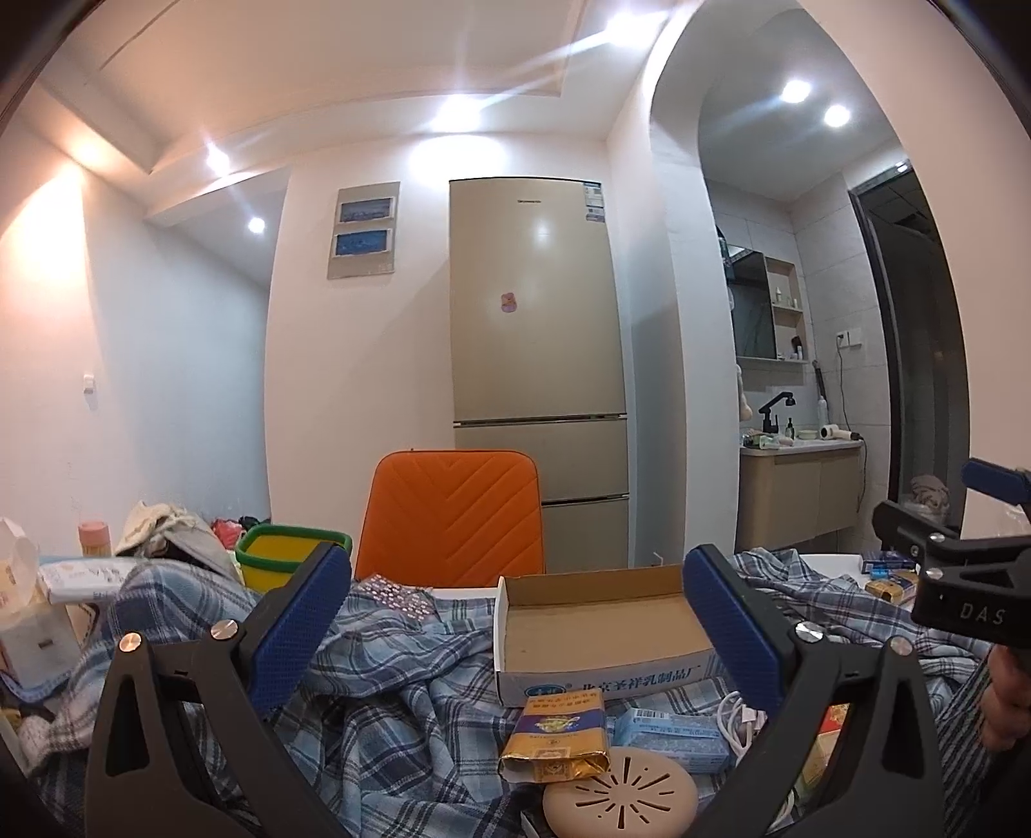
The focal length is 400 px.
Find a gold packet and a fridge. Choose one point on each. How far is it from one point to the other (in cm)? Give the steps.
Gold packet: at (560, 740), depth ≈ 16.5 cm
Fridge: at (535, 315), depth ≈ 114.2 cm
Gap in the image plane ≈ 51.0 cm
Depth gap = 114.2 − 16.5 = 97.7 cm
Straight-line distance = √(gap in the image plane² + depth gap²) = √(51.0² + 97.7²) = 110.2 cm
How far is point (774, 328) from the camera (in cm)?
167.9
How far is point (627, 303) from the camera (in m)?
1.685
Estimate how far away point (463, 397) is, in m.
1.127
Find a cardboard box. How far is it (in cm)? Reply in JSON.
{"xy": [620, 632], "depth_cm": 36.6}
